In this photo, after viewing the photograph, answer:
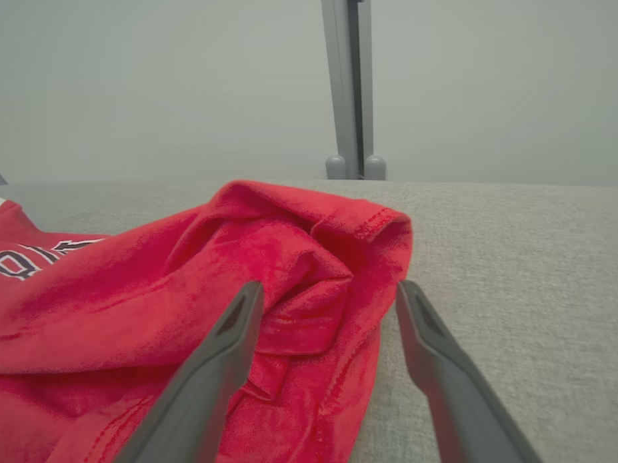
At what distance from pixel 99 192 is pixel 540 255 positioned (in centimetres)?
41.5

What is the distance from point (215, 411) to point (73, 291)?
10.7 centimetres

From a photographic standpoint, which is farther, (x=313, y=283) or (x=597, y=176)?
(x=597, y=176)

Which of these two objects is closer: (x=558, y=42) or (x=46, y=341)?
(x=46, y=341)

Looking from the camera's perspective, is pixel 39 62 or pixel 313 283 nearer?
pixel 313 283

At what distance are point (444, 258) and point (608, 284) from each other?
87mm

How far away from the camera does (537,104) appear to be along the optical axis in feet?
1.599

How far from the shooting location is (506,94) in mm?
492

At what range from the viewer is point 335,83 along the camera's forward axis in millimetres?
564

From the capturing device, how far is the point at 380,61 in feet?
1.705

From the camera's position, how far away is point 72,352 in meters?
0.116

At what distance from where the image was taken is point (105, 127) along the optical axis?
0.743 m

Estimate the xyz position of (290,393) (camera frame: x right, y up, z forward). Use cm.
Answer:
(-0.9, -7.0, 13.7)

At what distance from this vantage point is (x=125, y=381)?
0.128 m

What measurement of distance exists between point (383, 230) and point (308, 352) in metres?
0.063

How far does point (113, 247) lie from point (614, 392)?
8.70 inches

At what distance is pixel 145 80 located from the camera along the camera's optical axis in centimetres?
65.0

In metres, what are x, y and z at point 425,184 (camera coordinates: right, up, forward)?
(0.102, 0.042, 0.294)

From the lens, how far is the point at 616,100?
1.485 ft

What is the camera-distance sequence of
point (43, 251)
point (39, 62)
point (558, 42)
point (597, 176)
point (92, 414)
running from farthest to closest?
point (39, 62) → point (597, 176) → point (558, 42) → point (43, 251) → point (92, 414)

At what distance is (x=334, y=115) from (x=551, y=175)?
38.4cm

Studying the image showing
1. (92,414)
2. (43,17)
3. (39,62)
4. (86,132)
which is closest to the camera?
(92,414)

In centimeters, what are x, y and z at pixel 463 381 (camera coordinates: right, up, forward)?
(3.4, -3.3, 6.8)
